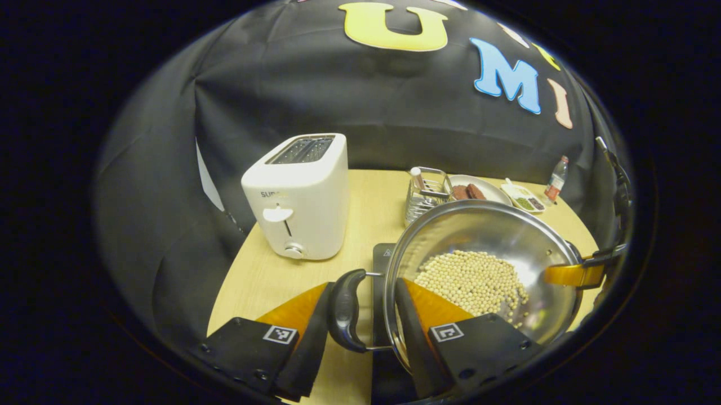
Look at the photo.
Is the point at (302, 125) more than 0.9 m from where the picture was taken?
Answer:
No
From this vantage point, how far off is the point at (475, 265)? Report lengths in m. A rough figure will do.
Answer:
0.19 m
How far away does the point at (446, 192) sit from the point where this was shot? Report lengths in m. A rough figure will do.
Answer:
0.31 m
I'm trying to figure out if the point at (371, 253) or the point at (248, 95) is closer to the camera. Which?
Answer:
The point at (371, 253)
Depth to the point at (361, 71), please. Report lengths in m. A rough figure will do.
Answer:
0.35 m
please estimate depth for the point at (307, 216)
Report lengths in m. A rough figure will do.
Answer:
0.22 m
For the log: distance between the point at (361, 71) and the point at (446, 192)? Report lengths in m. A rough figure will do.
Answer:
0.41 m
